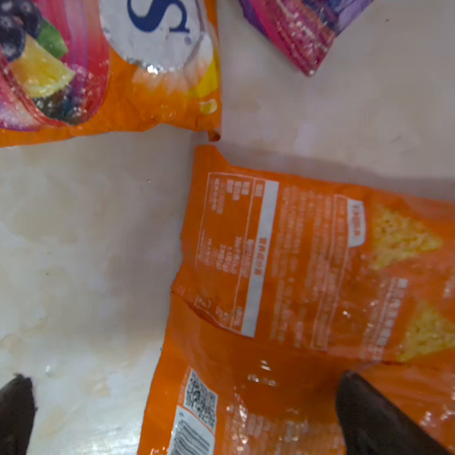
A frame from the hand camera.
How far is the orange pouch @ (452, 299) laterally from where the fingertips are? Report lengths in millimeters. 83 mm right or so.
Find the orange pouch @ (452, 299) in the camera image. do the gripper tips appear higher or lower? In the camera image, the gripper tips appear lower than the orange pouch @ (452, 299).
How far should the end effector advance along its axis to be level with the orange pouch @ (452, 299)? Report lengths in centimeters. About 1.4 cm.
